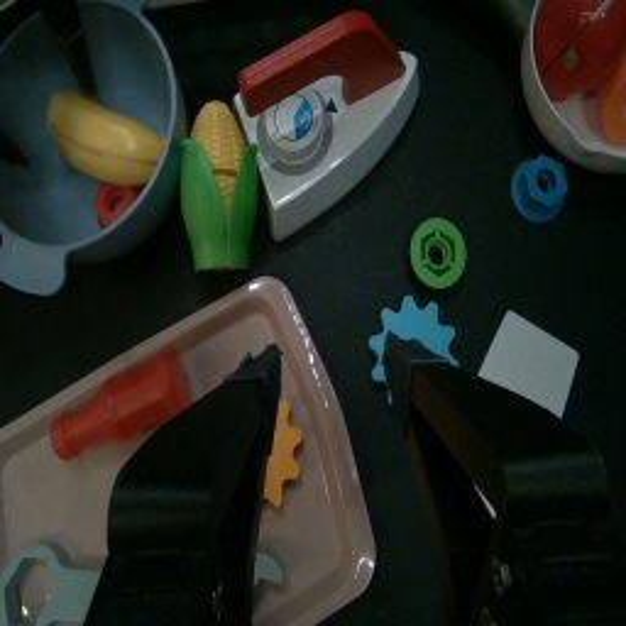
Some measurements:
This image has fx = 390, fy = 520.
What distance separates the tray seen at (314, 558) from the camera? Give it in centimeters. 20.6 cm
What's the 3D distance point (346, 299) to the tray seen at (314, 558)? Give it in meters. 0.110 m
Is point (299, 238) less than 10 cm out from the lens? no
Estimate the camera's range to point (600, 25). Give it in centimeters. 20.4 cm
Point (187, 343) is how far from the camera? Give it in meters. 0.226 m
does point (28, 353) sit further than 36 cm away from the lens no
